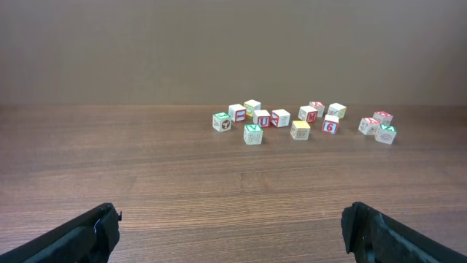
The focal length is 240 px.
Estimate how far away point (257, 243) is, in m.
0.281
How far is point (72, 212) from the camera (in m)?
0.303
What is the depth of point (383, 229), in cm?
7.4
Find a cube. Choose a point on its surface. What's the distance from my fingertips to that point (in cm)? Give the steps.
Where the fingertips would meet: at (231, 216), depth ≈ 9.5 cm
Cube: at (253, 131), depth ≈ 46.1 cm
Ahead = object depth - fingertip depth = 46.1 - 9.5 = 36.6 cm
Right of the fingertips ≈ 3.9 cm
Down from the fingertips ≈ -3.6 cm
Distance = √(ahead² + right² + down²) = √(36.6² + 3.9² + (-3.6)²) = 37.0 cm
